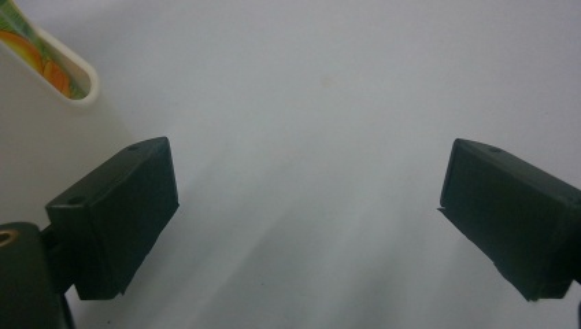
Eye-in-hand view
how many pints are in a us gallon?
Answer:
eight pints
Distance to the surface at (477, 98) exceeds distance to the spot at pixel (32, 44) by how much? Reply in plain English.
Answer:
Depth difference is 44 mm.
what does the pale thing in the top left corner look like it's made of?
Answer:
smooth plastic, by the look of it
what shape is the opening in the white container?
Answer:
it's a long slot with a rounded end.
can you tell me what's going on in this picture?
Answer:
a pair of dark gripper fingers is held open over a plain, pale surface. at the upper left there's part of a white container, with something green and orange showing through a slot in it. the space between the fingers is empty.
